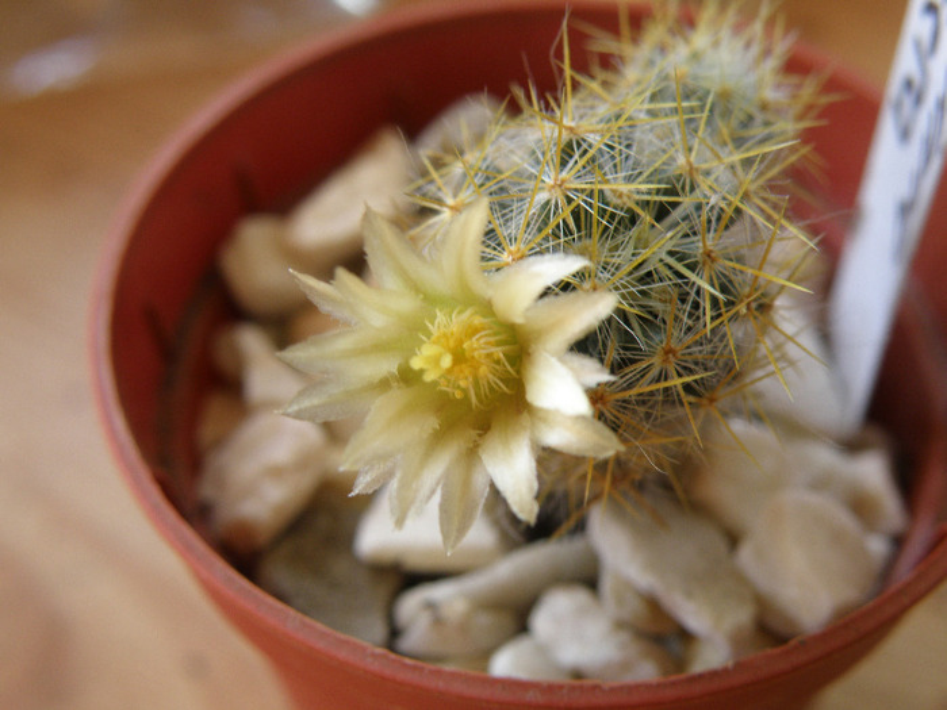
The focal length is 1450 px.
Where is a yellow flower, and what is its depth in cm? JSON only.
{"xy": [455, 371], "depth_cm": 7.4}
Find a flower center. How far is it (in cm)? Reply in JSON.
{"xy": [468, 356], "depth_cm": 7.4}
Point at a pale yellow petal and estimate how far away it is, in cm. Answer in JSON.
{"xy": [349, 353], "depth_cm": 7.5}
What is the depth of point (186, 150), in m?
0.111
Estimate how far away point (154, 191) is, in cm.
10.8
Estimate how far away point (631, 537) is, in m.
0.094
